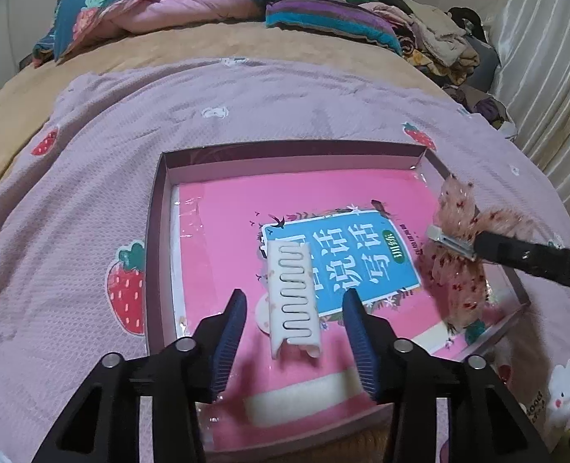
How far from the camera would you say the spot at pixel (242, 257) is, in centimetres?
Looks like 19.4 cm.

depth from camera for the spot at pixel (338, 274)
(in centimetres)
I'd estimate 19.3 cm.

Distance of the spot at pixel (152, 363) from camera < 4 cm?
no

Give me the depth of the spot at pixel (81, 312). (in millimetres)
About 140 mm from the camera.

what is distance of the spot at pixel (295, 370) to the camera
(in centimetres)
14.9 cm, roughly.

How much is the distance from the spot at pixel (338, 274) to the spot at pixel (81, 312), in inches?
That's roughly 7.9 in.

